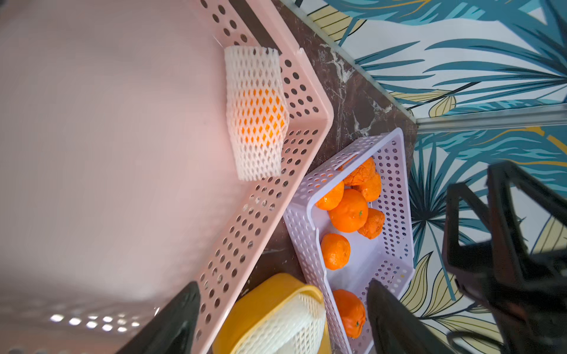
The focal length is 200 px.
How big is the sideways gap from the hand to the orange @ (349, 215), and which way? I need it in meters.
Roughly 0.114 m to the right for the orange @ (349, 215).

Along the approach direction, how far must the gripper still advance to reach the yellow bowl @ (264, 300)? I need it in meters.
Looks like 0.102 m.

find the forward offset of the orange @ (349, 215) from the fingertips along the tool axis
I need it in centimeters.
I'd say 21.2 cm.

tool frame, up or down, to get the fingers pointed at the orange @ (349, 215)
In the gripper's frame, the vertical direction toward the orange @ (349, 215) is down.

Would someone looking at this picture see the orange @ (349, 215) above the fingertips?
Yes.

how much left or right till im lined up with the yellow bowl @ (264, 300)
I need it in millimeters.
About 24 mm to the left.

